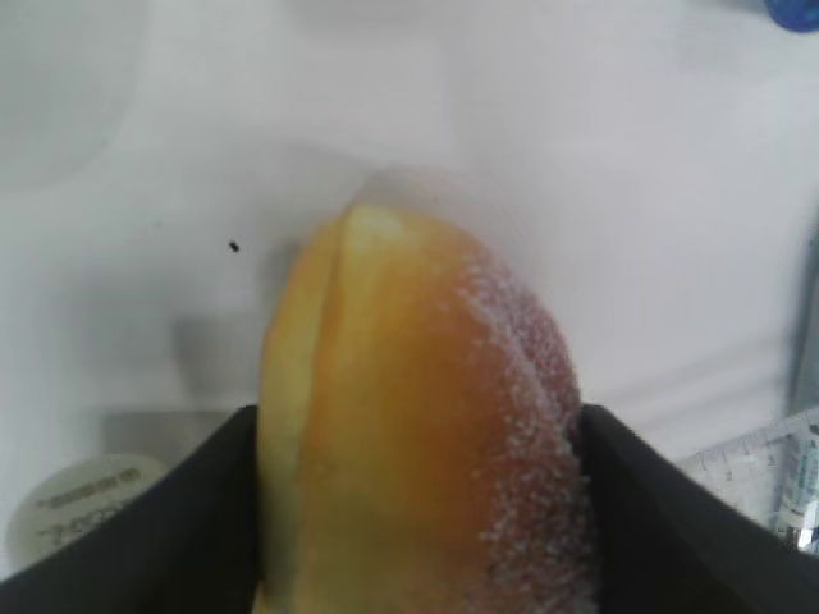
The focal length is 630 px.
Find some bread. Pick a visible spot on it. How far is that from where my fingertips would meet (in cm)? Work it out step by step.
Where the fingertips would meet: pixel (422, 452), depth ≈ 12.0 cm
Bread: pixel (421, 435), depth ≈ 8.3 cm
Ahead = object depth - fingertip depth = 8.3 - 12.0 = -3.7 cm
Right of the fingertips ≈ -0.1 cm
Down from the fingertips ≈ -1.2 cm
Distance = √(ahead² + right² + down²) = √((-3.7)² + (-0.1)² + (-1.2)²) = 3.9 cm
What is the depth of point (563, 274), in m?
0.136
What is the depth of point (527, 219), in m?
0.129
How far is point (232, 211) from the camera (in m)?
0.124
